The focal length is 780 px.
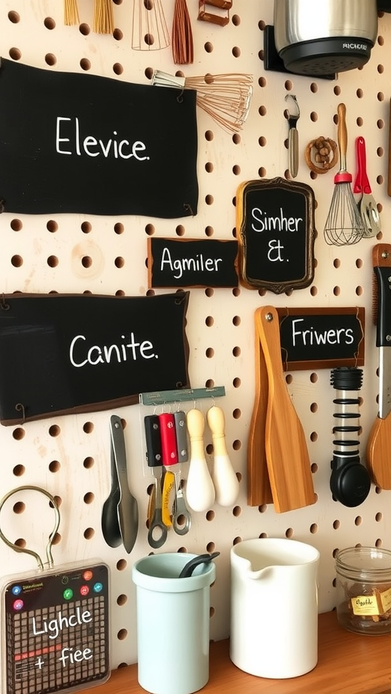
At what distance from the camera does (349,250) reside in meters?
1.38

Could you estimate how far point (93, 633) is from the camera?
3.54 ft

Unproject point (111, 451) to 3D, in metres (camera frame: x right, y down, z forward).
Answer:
(-0.12, 0.15, 1.13)

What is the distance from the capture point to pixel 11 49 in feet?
3.43

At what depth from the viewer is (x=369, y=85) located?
1.39 meters

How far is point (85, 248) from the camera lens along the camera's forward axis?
43.7 inches

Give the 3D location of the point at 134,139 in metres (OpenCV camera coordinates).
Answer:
(-0.09, -0.30, 1.14)

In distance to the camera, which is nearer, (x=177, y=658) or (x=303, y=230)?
(x=177, y=658)

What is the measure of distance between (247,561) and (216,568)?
10 centimetres

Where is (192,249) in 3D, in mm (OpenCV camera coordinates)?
(-5, -150, 1190)

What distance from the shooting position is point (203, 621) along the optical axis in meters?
1.10

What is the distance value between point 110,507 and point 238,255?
17.4 inches

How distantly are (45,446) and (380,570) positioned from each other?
614 mm

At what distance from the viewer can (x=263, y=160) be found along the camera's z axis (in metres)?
1.28

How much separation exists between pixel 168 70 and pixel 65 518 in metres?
0.68

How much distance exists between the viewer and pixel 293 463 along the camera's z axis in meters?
1.27

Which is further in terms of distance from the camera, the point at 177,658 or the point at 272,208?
the point at 272,208

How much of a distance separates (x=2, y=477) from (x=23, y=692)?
0.93 ft

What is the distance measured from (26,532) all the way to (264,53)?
83 cm

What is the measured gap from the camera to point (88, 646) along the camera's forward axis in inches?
42.4
